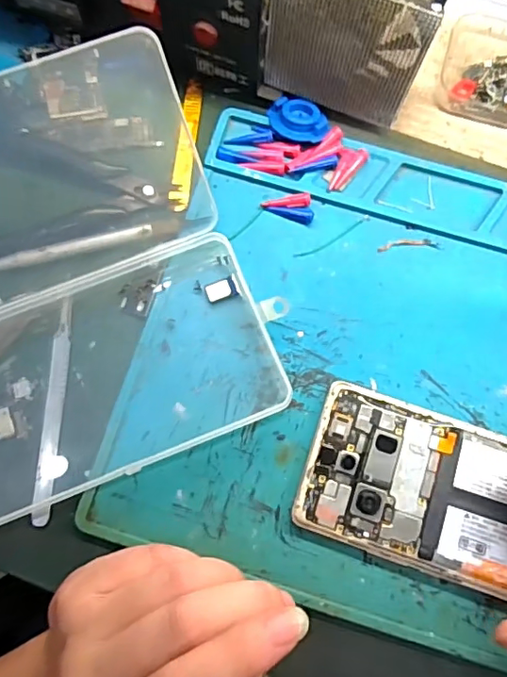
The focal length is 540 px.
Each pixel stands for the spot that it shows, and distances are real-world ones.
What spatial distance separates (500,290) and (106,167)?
22.8 centimetres

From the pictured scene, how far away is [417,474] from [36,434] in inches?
7.60

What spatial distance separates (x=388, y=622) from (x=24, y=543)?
0.590 ft

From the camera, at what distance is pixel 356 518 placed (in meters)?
0.264

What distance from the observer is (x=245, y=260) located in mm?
297

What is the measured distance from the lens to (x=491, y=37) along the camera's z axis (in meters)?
0.333

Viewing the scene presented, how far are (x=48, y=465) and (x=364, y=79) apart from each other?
256 millimetres

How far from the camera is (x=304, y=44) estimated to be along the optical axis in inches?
10.90

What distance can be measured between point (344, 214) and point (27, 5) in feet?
0.690

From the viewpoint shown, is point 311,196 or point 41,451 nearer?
point 41,451

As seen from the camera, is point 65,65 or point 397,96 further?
point 65,65

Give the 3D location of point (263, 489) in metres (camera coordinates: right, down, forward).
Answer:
(0.005, 0.076, 0.271)

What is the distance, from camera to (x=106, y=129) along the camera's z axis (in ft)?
1.030

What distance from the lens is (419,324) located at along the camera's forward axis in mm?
288

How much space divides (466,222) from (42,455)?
0.259 m

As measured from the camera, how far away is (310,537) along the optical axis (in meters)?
0.267

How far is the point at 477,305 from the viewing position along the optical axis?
290 millimetres

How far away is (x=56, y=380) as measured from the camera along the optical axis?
282 millimetres

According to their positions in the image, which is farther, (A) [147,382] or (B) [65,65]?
(B) [65,65]

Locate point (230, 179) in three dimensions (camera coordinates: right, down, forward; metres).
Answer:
(-0.013, -0.090, 0.307)

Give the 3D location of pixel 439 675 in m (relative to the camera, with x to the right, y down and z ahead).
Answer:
(0.087, 0.158, 0.254)
